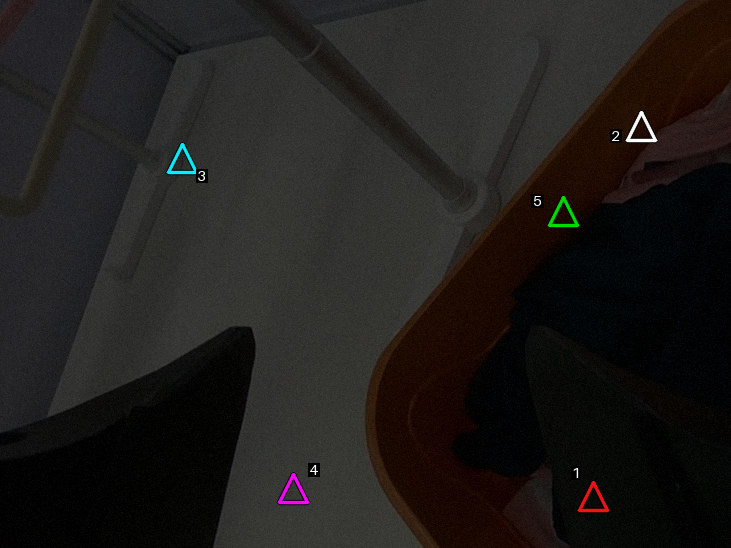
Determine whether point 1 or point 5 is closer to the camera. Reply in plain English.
Pretty sure it's point 1.
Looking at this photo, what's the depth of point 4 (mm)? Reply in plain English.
543 millimeters.
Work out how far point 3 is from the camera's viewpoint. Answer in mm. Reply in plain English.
It's about 829 millimeters away.
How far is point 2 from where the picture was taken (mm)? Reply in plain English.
The depth is 350 millimeters.
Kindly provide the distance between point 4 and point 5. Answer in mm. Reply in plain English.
Approximately 380 millimeters.
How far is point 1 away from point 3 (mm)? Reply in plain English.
828 millimeters
